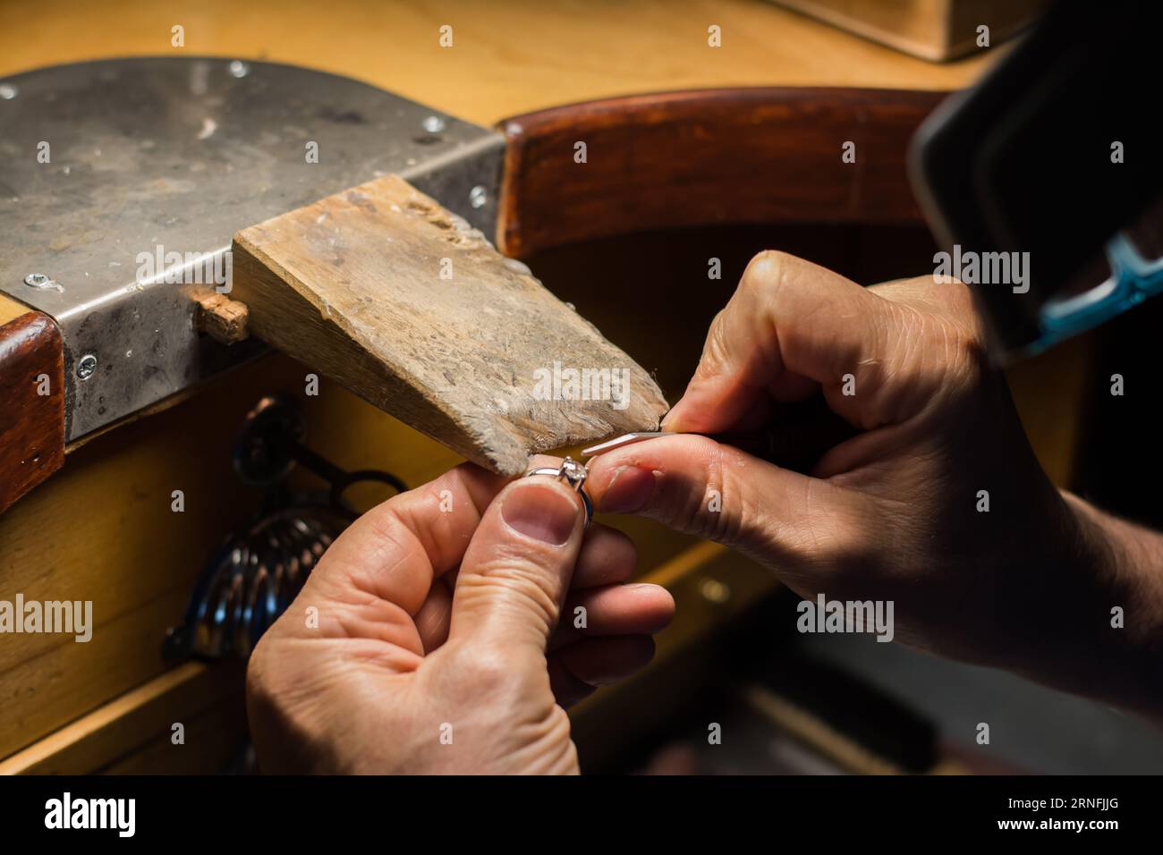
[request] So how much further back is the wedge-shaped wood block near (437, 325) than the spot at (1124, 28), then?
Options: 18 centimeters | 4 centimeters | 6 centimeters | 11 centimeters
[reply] 11 centimeters
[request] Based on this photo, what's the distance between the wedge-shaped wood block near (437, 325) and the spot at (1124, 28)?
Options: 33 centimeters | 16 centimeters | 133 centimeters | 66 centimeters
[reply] 16 centimeters
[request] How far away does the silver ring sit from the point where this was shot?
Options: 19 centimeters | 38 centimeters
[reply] 38 centimeters
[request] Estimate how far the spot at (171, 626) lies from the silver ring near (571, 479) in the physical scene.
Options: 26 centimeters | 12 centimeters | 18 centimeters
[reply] 12 centimeters
